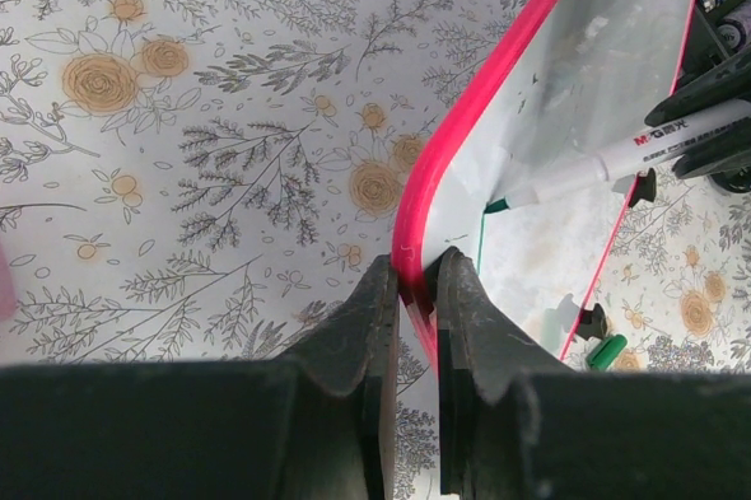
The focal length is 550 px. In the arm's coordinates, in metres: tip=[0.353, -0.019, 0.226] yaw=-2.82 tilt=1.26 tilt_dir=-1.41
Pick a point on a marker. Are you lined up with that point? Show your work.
Marker: pixel (661, 144)
Where the gripper would land if lowered straight down: (276, 340)
Error right in the picture ≈ 0.055 m
Error up in the picture ≈ 0.032 m
Picture right, in the arm's axes = (cos(yaw), sin(yaw)) = (cos(-2.82), sin(-2.82)) = (-0.949, -0.316)
Picture up, in the arm's axes = (-sin(yaw), cos(yaw)) = (0.316, -0.949)
Move = error right × picture right + error up × picture up = 0.055 × (-0.949, -0.316) + 0.032 × (0.316, -0.949) = (-0.042, -0.048) m
Target = tip + move = (0.353, -0.019) + (-0.042, -0.048) = (0.311, -0.067) m
Length of the move = √((-0.042)² + (-0.048)²) = 0.064 m
Lined up (within 0.02 m)? 0.064 ≥ 0.02, so no
